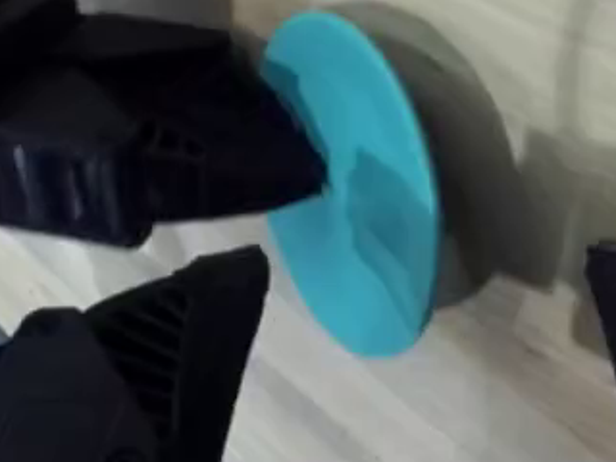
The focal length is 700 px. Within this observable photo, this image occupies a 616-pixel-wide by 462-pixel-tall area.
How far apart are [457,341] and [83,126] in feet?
0.470

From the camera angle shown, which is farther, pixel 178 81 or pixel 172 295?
pixel 178 81

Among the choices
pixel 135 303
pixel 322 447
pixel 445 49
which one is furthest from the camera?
pixel 322 447

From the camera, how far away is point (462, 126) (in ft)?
0.701

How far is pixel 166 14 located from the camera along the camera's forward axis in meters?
0.297

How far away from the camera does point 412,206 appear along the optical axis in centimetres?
20.0

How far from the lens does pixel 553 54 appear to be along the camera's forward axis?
18.3cm

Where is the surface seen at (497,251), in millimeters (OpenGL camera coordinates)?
(62, -7, -224)

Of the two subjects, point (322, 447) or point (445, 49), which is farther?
point (322, 447)

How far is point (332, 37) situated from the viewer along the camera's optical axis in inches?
8.38

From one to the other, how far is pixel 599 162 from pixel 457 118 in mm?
48

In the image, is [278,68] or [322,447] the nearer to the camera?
[278,68]

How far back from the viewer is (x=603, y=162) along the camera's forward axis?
0.605 feet

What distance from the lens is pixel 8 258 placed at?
0.545 m

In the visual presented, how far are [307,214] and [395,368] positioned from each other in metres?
0.075

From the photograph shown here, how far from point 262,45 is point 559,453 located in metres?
0.182

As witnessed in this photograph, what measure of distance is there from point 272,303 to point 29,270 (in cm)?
26.3

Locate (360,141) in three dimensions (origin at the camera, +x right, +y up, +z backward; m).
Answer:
(0.017, 0.028, -0.222)

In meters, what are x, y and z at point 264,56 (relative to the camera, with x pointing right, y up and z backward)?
(-0.015, 0.062, -0.255)

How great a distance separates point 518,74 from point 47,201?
143 mm

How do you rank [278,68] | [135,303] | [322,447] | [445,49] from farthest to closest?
[322,447], [278,68], [445,49], [135,303]

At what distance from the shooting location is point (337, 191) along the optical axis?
245 mm

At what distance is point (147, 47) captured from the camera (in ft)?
0.830
